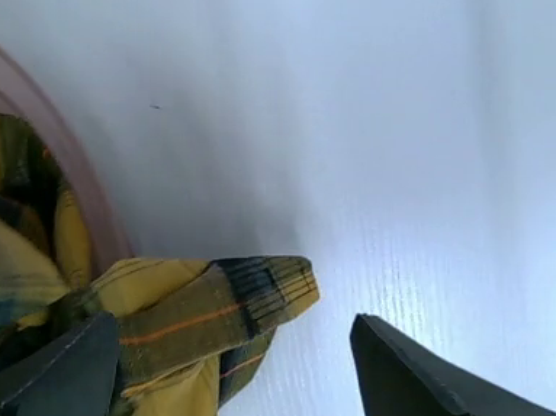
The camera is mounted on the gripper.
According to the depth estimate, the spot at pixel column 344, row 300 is 33.0 cm from the camera.
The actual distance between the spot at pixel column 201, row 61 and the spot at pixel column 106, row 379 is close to 24.6 cm.
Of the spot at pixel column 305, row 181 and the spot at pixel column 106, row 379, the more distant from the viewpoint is the spot at pixel column 305, row 181.
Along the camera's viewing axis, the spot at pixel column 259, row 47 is 34.0 cm out.
